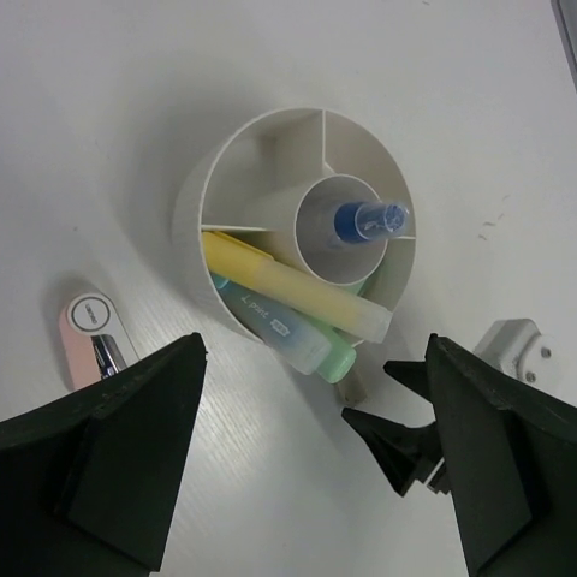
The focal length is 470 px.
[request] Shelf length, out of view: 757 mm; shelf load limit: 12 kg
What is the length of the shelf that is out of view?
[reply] The shelf is 757 mm long.
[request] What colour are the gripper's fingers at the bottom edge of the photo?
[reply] Black
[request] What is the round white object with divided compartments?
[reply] A pen holder
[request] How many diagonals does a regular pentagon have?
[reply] A regular pentagon has five diagonals.
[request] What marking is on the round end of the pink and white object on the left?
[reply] It has a round white label with a dark ring and small dark lettering.
[request] teleop here, will the yellow marker near (295,287) fit between the pads at 4 centimetres open? Reply YES or NO.
[reply] YES
